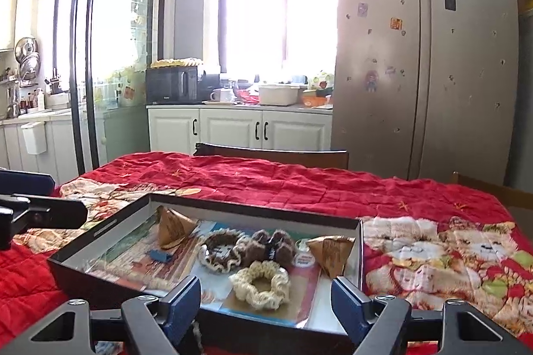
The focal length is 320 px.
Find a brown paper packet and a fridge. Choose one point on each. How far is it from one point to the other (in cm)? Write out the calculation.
Brown paper packet: at (332, 251), depth ~ 34.4 cm
Fridge: at (425, 90), depth ~ 126.4 cm
Offset in the image plane ~ 86.2 cm
Depth offset = 126.4 - 34.4 = 92.0 cm
Straight-line distance = sqrt(offset in the image plane**2 + depth offset**2) = sqrt(86.2**2 + 92.0**2) = 126.1 cm
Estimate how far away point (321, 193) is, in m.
0.585
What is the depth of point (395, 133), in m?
1.379
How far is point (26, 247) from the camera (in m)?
0.374
